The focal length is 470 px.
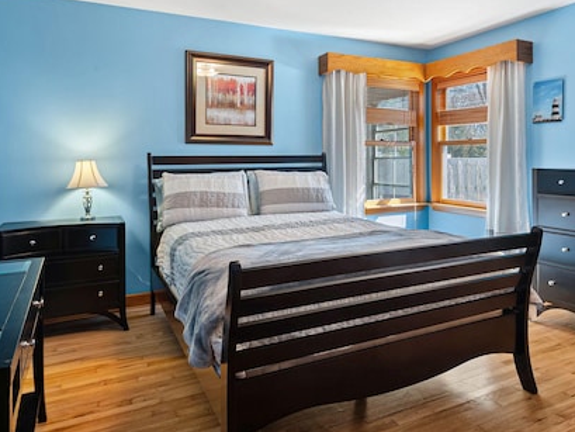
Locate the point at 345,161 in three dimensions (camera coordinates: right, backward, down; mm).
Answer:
(585, -4678, -551)

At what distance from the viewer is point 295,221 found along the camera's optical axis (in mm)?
3597

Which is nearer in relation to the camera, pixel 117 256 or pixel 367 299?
pixel 367 299

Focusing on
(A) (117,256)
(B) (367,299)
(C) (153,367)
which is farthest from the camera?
(A) (117,256)

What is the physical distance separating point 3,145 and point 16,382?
2.86 m

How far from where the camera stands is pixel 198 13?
4105mm

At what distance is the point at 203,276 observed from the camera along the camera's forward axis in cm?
228

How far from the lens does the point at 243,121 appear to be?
444 cm

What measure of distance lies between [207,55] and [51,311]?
238cm

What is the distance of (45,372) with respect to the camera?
300 cm

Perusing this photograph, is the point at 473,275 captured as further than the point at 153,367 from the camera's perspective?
No

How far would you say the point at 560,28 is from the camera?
3.64 m

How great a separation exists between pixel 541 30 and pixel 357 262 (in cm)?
327

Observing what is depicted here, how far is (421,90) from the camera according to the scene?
521 cm

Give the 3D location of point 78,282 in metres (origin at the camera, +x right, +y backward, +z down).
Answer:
(-1.47, -3.60, 0.46)

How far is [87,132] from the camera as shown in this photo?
13.1ft

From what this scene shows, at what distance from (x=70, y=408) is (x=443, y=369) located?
184 centimetres

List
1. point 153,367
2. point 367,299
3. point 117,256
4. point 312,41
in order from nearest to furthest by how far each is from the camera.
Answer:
point 367,299
point 153,367
point 117,256
point 312,41

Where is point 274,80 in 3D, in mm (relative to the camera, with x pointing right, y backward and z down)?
(-110, -4550, -1302)

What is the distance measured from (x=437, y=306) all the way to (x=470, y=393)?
652mm

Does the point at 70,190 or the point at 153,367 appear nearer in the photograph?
the point at 153,367

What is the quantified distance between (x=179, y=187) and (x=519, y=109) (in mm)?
2984

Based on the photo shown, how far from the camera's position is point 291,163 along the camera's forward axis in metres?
4.60
